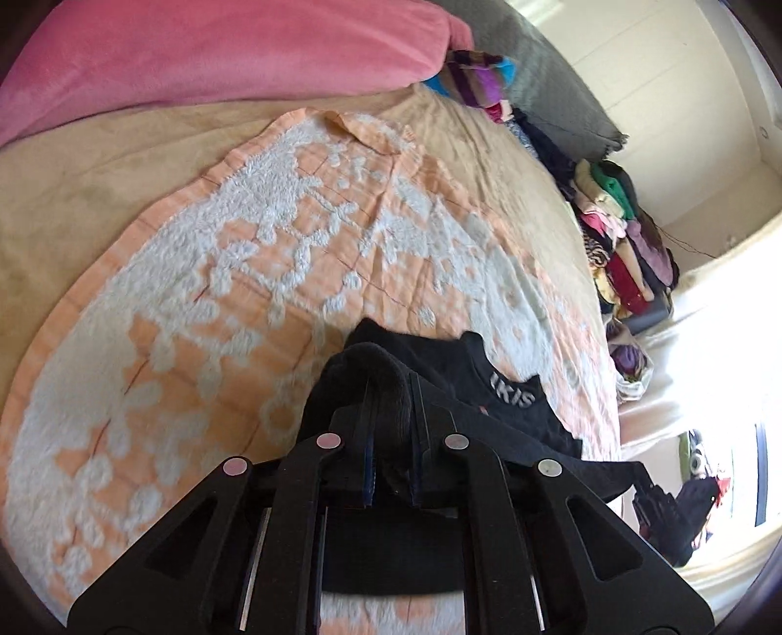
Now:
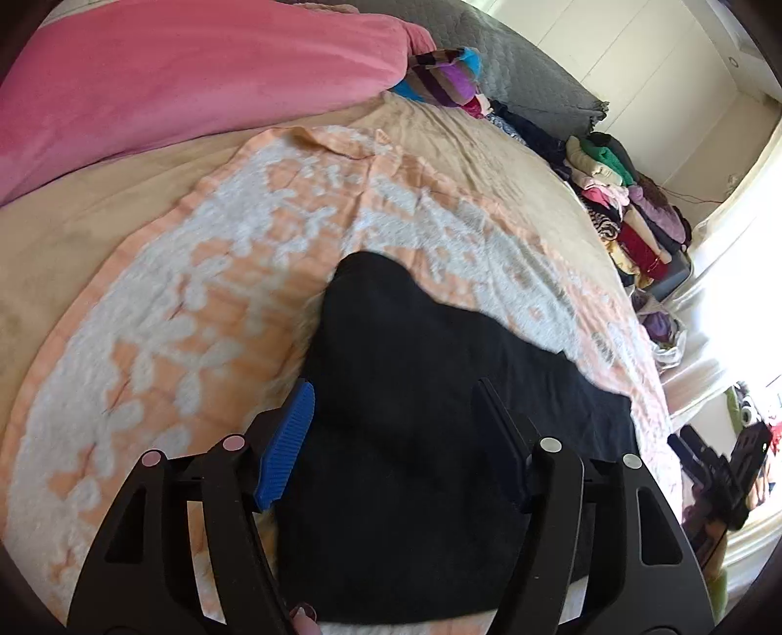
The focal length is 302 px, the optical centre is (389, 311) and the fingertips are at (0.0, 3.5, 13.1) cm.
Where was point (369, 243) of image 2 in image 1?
[385, 247]
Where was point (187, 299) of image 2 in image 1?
[212, 282]
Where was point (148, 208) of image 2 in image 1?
[175, 174]
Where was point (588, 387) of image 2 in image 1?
[546, 408]
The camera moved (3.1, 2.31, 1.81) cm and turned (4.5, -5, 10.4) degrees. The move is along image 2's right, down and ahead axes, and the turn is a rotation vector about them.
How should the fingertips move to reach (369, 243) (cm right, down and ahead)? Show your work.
Same point in image 1: (385, 247)
Lens distortion: small
Without the rotation = (385, 247) rotated by (-4.5, 5, -10.4) degrees = (402, 271)
Shift in x = 402 - 369 = 33 px
Pixels from centre = 402 - 389 = 13 px
Depth = (focal length · move right - pixels from centre · move ahead) / shift = (302 · 3.1 - 13 · 1.81) / 33 = (936.2 - 23.53) / 33 = 912.67 / 33 = 27.7 cm
Right of the camera ≈ -1.9 cm
Down from the camera ≈ -6.4 cm
From the fingertips = (right, down, depth) - fingertips = (-1.9, -6.4, 27.7) - (0.0, 3.5, 13.1) = (-1.9, -9.9, 14.6) cm
Would closing now pinch that exact spot? no
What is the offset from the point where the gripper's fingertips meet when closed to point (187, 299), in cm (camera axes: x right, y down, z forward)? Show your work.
Same point in image 1: (212, 282)
Lens distortion: too large to triangulate
Depth by eye ≈ 16.5 cm
Right of the camera ≈ -13.3 cm
Down from the camera ≈ -0.8 cm
From the fingertips = (right, down, depth) - fingertips = (-13.3, -0.8, 16.5) - (0.0, 3.5, 13.1) = (-13.3, -4.3, 3.4) cm
Would closing now pinch that exact spot? no
